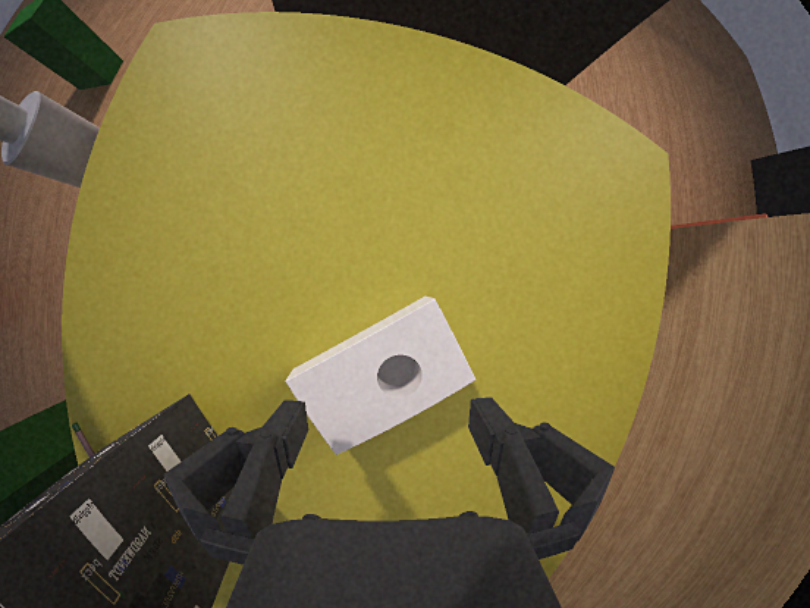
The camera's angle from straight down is 10°.
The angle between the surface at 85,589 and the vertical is 0°.
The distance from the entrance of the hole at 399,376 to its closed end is 2cm.
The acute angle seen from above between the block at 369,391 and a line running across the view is 28°.
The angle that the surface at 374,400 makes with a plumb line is 90°.
